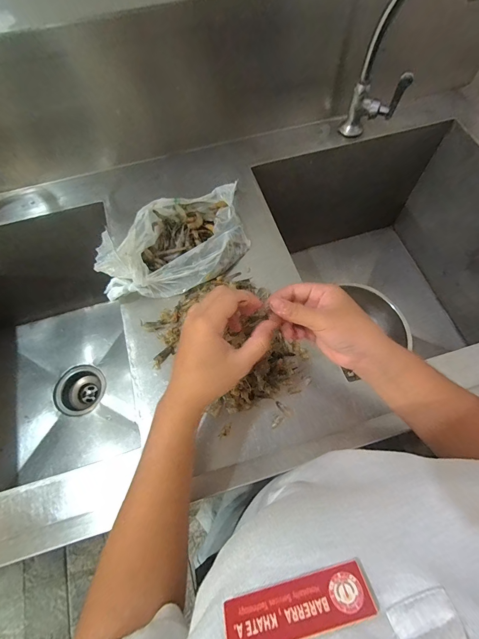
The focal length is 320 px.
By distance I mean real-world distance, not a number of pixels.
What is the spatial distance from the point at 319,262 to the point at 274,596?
756 mm

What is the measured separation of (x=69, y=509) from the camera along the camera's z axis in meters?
0.350

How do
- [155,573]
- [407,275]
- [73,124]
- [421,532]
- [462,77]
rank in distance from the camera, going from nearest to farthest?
[421,532], [155,573], [73,124], [462,77], [407,275]

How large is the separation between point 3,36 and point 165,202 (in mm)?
259

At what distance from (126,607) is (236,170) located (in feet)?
1.883

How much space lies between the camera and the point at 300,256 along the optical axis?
83.0 centimetres

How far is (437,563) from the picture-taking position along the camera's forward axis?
0.155 m

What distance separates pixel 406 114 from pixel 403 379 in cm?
58.0

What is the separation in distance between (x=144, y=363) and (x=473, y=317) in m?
0.692

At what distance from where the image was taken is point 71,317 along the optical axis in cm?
78.9

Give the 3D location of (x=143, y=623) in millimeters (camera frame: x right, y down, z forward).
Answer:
(-71, 223, 234)

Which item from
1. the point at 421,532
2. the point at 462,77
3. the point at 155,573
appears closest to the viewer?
the point at 421,532

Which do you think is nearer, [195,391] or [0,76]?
[195,391]

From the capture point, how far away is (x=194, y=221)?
47.9cm

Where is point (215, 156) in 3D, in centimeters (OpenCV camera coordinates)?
(-4.2, -29.0, 56.6)

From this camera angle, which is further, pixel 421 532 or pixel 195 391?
pixel 195 391

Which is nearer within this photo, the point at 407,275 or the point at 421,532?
the point at 421,532

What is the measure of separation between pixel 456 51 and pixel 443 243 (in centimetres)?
34.9

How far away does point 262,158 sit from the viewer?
0.567 metres

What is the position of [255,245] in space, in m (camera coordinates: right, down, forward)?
(0.024, -0.113, 0.488)

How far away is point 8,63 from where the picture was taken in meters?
0.405

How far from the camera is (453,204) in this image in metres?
0.657

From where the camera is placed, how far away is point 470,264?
2.189 ft
